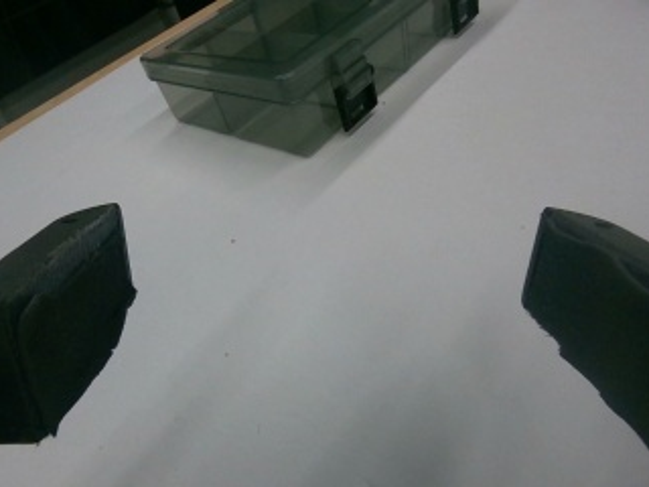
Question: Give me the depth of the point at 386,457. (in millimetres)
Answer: Approximately 122 mm.

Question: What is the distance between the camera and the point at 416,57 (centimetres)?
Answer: Approximately 27.9 cm.

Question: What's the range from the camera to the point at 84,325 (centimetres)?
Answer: Approximately 7.6 cm.

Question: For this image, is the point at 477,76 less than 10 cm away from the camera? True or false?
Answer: False.

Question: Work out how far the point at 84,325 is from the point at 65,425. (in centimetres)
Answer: Approximately 10.0 cm.

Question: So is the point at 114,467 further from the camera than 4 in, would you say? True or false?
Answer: True.

